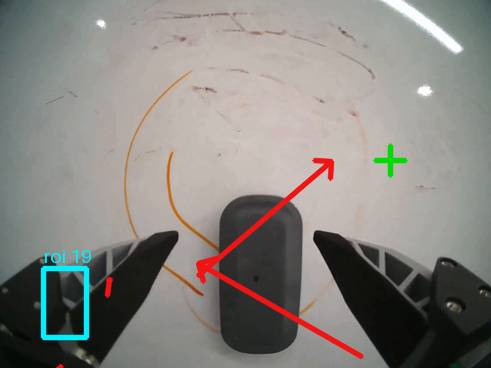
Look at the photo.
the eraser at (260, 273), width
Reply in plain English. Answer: 6.0 cm or so.
